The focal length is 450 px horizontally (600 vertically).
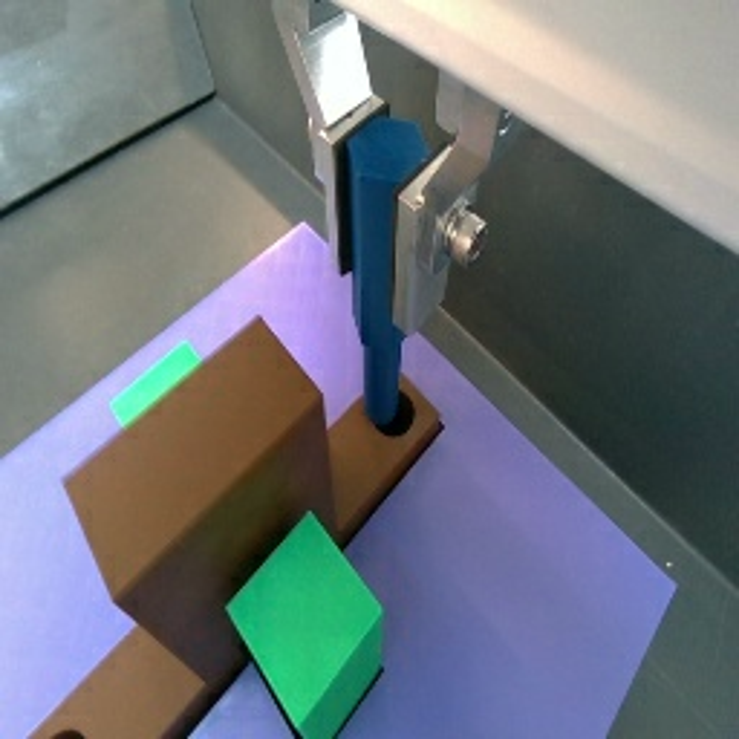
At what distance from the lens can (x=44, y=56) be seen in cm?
38.2

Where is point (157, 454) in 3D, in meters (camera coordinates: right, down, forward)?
(-0.051, 0.016, 0.112)

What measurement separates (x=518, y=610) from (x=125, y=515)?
13.9cm

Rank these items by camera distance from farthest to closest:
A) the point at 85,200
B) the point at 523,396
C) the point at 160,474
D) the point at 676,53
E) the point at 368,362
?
the point at 85,200, the point at 523,396, the point at 368,362, the point at 160,474, the point at 676,53

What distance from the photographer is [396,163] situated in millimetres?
123

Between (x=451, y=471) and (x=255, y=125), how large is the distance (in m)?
0.327

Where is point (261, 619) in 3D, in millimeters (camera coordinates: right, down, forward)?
(-26, 49, 117)

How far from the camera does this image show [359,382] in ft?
0.721

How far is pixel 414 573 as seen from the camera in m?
0.177

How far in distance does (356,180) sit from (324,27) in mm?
33

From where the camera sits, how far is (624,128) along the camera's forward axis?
0.061 meters

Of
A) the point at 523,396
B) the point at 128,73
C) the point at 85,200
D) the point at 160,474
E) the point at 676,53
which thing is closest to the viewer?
the point at 676,53

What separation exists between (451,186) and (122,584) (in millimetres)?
101

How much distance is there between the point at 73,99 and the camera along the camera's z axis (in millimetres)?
390

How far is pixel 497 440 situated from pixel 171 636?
144mm

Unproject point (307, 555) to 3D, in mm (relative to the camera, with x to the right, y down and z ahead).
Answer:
(-15, 39, 125)

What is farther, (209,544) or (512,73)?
(209,544)

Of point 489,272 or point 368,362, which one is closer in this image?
point 368,362

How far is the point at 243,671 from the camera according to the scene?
0.167 meters

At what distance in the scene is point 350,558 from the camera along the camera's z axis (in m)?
0.180

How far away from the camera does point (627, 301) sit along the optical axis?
0.743 feet

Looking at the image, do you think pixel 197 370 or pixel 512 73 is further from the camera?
pixel 197 370

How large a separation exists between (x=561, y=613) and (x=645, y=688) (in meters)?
0.078
